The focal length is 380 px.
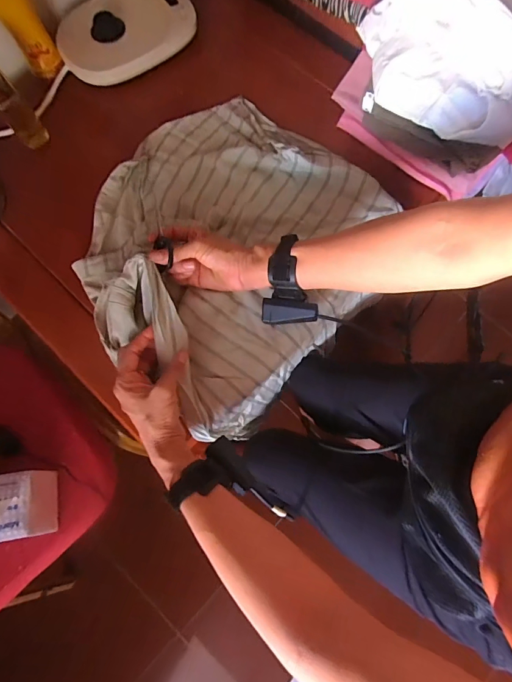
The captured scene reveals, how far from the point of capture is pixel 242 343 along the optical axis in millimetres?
509

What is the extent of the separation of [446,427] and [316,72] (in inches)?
23.09

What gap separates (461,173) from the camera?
509mm

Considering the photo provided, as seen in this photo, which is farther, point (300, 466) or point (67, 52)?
point (67, 52)

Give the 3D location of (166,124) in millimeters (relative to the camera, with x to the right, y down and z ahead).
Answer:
(-133, -329, 616)

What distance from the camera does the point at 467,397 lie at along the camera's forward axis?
41.2cm

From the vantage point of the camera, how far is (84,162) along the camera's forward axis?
643mm

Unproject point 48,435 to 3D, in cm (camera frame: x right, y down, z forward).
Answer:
(-34.1, 16.1, 65.1)

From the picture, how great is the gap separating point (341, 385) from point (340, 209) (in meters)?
0.26

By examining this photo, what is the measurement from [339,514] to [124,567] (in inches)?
31.96

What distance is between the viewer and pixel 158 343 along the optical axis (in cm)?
48.0

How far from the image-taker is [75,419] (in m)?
0.69

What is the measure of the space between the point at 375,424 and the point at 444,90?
43.3 centimetres

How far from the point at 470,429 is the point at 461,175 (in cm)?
34.4

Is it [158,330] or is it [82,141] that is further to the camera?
[82,141]

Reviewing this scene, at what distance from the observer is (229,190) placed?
0.58 m

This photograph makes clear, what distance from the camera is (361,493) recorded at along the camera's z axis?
19.11 inches

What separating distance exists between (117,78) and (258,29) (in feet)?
0.80

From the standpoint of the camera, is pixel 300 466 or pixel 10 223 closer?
pixel 300 466

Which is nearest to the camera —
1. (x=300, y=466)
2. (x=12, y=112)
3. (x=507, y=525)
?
(x=507, y=525)

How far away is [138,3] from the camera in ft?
2.13

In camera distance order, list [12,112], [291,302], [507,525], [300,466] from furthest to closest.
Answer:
[12,112] > [300,466] > [291,302] > [507,525]

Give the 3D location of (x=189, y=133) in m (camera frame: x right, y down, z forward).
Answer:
(-0.098, -0.317, 0.617)
